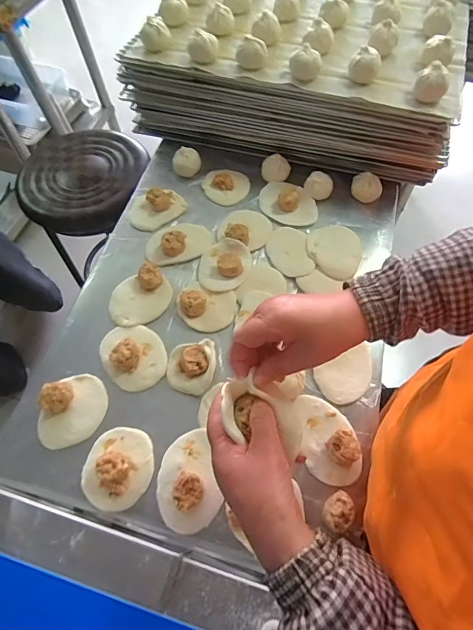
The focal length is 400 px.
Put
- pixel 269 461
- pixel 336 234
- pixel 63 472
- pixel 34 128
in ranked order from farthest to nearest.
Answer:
pixel 34 128 → pixel 336 234 → pixel 63 472 → pixel 269 461

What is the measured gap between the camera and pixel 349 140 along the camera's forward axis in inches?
27.00

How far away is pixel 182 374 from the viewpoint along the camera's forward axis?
0.59 meters

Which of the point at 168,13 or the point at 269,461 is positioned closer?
the point at 269,461

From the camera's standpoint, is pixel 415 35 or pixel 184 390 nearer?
pixel 184 390

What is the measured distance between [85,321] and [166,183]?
30.5cm

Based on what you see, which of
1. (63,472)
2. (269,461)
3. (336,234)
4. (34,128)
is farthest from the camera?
(34,128)

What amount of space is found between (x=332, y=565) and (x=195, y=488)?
243mm

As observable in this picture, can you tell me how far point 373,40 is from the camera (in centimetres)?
63.5

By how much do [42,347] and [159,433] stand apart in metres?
1.09

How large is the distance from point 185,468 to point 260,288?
0.28 metres

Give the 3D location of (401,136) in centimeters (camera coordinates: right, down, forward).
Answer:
(28.2, -30.4, 64.4)

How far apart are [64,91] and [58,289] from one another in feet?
3.29

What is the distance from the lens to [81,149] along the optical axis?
39.94 inches

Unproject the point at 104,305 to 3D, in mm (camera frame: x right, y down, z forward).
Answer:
(-210, -18, 656)

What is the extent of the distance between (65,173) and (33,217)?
0.14m

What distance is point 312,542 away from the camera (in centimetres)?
29.8

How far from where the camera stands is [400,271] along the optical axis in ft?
1.12

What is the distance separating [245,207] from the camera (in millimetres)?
727

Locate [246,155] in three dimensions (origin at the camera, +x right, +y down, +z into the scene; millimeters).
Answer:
(20, -321, 774)

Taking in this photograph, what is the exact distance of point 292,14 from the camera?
71.9 centimetres

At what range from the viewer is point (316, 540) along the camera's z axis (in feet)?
0.99

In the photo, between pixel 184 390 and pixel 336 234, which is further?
pixel 336 234
